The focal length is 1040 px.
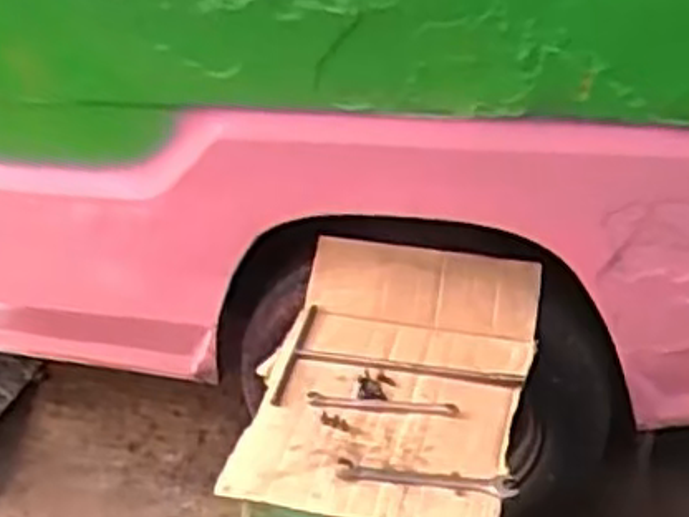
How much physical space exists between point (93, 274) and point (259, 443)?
44.0 centimetres

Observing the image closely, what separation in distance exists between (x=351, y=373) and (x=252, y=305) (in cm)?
27.2

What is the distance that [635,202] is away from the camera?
1173 millimetres

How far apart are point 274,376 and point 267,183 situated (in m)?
0.24

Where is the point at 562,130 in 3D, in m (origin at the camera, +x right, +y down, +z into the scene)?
(0.245, -0.145, 1.154)

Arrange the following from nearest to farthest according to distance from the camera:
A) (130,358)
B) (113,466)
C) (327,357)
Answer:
1. (327,357)
2. (130,358)
3. (113,466)

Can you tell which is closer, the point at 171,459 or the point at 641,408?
the point at 641,408

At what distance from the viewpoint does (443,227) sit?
1.29 m

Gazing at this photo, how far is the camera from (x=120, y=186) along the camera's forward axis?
4.464 ft

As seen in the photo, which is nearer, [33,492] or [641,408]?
[641,408]

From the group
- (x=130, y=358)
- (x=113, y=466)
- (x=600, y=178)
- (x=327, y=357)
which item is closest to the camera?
(x=600, y=178)

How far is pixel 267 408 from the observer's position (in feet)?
4.01

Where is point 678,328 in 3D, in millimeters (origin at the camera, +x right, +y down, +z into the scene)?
(417, 88, 1270)

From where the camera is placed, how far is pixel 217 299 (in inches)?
57.03

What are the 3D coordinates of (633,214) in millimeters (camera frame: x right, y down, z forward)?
(335, -51, 1183)

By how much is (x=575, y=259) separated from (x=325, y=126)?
34.4cm

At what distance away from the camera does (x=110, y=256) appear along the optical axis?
1451 millimetres

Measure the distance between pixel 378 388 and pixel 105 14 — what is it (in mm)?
541

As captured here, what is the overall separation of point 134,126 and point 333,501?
53.4 centimetres

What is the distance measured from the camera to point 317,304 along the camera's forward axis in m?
1.38

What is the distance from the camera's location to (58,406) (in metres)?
1.90

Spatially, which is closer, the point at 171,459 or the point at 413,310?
the point at 413,310

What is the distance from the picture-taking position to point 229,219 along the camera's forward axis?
4.379 ft
